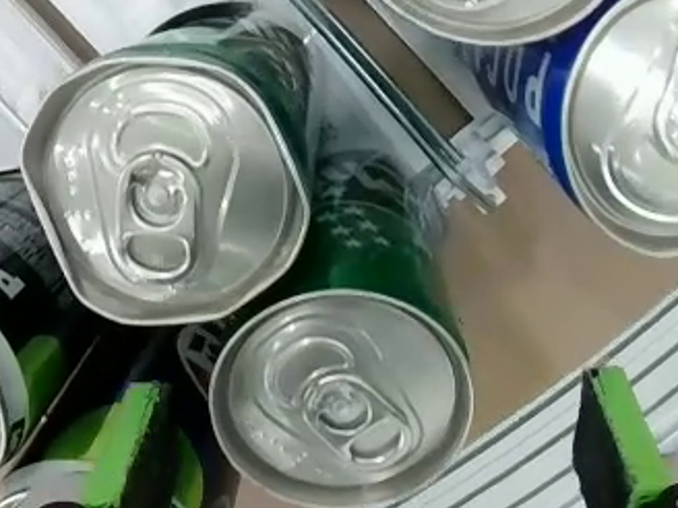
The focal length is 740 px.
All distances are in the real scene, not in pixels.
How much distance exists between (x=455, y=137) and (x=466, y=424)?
14.2cm

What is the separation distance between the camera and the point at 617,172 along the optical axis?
0.13 meters

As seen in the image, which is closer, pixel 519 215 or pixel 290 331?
pixel 290 331

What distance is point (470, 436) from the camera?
0.32 meters

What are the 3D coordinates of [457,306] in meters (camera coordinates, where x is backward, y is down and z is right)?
(-0.294, 0.021, 0.047)

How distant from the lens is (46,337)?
0.513 ft

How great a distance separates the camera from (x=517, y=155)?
271mm

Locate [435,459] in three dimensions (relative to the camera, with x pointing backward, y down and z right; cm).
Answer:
(-14.8, 4.2, 2.0)

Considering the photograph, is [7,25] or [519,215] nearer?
[7,25]

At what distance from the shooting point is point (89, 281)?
13.4 cm

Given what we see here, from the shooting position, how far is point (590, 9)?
0.374ft

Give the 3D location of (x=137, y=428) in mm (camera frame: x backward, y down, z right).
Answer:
(-132, 33, -37)

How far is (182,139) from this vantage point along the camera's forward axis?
0.12 m

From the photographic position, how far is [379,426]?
0.14m

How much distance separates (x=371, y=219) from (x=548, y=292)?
0.15 metres

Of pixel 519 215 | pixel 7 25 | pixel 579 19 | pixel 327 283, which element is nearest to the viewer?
pixel 579 19

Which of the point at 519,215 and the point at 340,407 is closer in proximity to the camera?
the point at 340,407

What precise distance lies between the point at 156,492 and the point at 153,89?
0.241 feet

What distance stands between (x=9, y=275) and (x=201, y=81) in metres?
0.07

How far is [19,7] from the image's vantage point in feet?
0.80

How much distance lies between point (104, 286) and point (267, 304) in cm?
3.1

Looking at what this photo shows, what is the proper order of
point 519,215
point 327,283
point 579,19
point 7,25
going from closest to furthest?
point 579,19, point 327,283, point 7,25, point 519,215

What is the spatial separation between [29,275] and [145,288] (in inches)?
1.68
